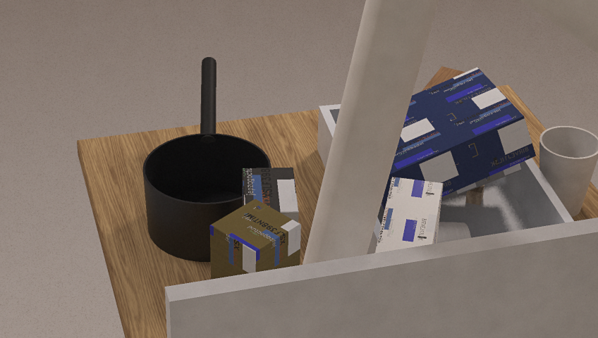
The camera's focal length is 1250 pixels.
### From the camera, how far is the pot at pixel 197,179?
1.76 meters

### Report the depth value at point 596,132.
3.52 meters

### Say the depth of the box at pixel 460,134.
1.59 meters

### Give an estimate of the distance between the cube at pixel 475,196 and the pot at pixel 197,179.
0.39 meters

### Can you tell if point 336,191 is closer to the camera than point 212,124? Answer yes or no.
yes

